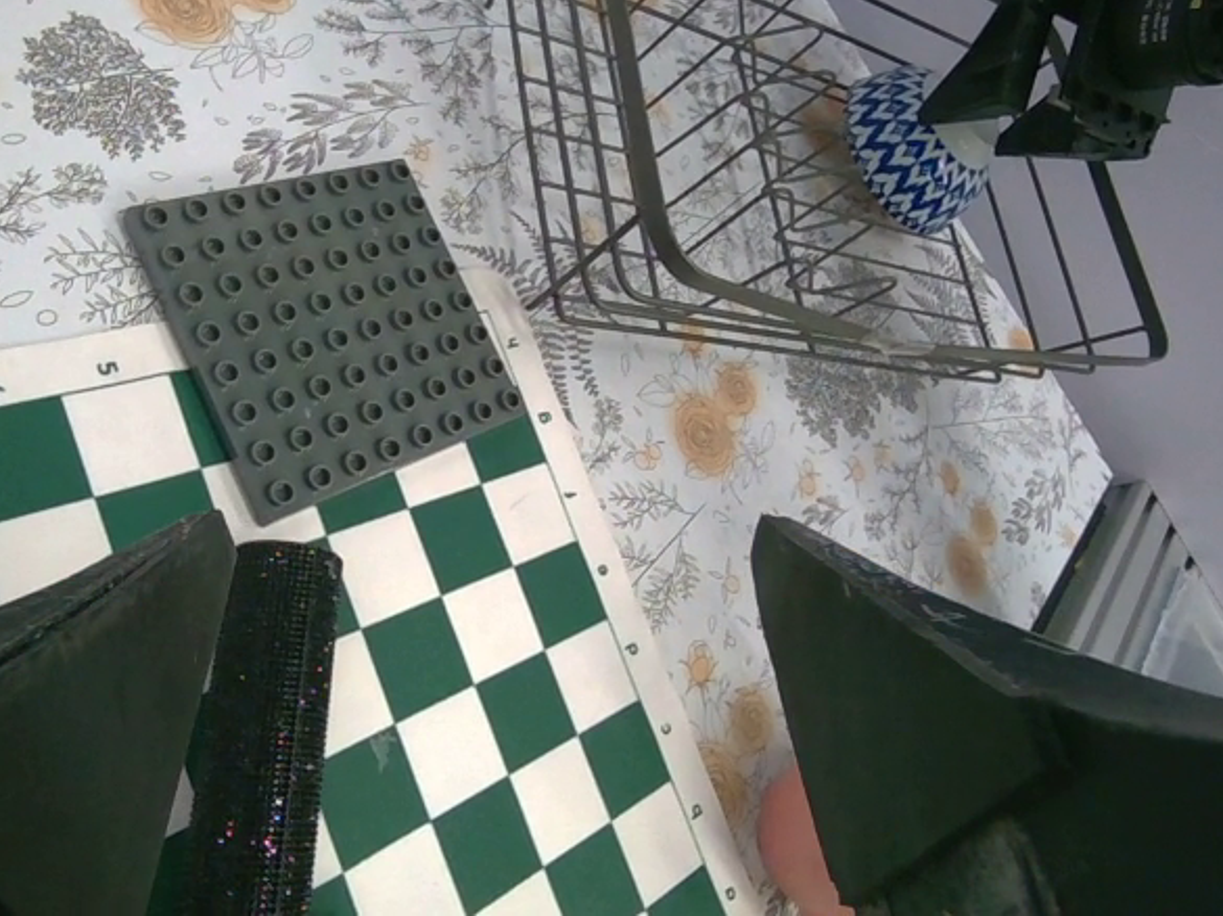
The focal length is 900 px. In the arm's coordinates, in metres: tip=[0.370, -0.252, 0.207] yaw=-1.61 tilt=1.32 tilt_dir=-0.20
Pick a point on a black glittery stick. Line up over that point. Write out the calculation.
Black glittery stick: at (262, 716)
Where the gripper would land: (196, 672)
Offset right in the picture ≈ 0.014 m
Offset up in the picture ≈ -0.015 m
Picture right, in the arm's axes = (cos(yaw), sin(yaw)) = (cos(-1.61), sin(-1.61)) = (-0.039, -0.999)
Picture up, in the arm's axes = (-sin(yaw), cos(yaw)) = (0.999, -0.039)
Move = offset right * picture right + offset up * picture up = 0.014 * (-0.039, -0.999) + (-0.015) * (0.999, -0.039) = (-0.016, -0.013) m
Target = tip + move = (0.370, -0.252) + (-0.016, -0.013) = (0.354, -0.265) m
Length of the move = sqrt((-0.016)^2 + (-0.013)^2) = 0.021 m
Lined up before the move (within 0.02 m)? 0.021 >= 0.02, so no
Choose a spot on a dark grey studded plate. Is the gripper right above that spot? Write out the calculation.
Dark grey studded plate: at (318, 308)
Where the gripper would land: (196, 672)
Offset right in the picture ≈ 0.026 m
Offset up in the picture ≈ 0.139 m
Picture right, in the arm's axes = (cos(yaw), sin(yaw)) = (cos(-1.61), sin(-1.61)) = (-0.039, -0.999)
Picture up, in the arm's axes = (-sin(yaw), cos(yaw)) = (0.999, -0.039)
Move = offset right * picture right + offset up * picture up = 0.026 * (-0.039, -0.999) + 0.139 * (0.999, -0.039) = (0.138, -0.031) m
Target = tip + move = (0.370, -0.252) + (0.138, -0.031) = (0.508, -0.283) m
Length of the move = sqrt(0.138^2 + (-0.031)^2) = 0.141 m
Lined up (within 0.02 m)? 0.141 >= 0.02, so no
